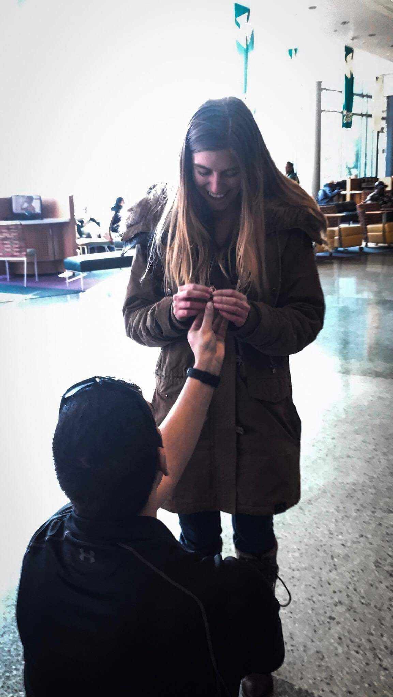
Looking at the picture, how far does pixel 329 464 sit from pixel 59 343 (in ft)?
10.3

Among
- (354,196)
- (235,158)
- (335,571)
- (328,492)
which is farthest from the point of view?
(354,196)

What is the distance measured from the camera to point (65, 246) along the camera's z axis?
1101 centimetres

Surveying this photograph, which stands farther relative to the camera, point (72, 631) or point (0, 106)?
point (0, 106)

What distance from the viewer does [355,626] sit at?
179 centimetres

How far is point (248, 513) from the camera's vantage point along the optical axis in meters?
1.40

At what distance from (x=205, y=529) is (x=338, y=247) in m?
11.3

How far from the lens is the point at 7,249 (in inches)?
412

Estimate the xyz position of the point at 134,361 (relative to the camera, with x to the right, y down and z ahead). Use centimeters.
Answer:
(-49, 10, 464)

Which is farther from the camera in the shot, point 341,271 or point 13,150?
point 13,150

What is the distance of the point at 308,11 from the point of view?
41.3 feet

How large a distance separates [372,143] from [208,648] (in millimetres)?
23052

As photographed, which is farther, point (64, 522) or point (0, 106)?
point (0, 106)

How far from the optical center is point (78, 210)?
42.7 ft

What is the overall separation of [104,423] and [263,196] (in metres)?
0.76

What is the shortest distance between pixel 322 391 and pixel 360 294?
140 inches

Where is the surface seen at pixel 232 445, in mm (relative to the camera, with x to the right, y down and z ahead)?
(85, 226, 1375)

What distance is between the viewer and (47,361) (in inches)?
188

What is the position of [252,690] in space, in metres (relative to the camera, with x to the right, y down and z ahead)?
(0.14, 0.89, 1.54)

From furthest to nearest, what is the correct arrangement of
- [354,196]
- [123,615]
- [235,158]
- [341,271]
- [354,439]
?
[354,196], [341,271], [354,439], [235,158], [123,615]

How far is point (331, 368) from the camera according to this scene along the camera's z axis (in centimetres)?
431

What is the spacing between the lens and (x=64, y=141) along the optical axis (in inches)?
473

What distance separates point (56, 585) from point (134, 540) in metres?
0.12
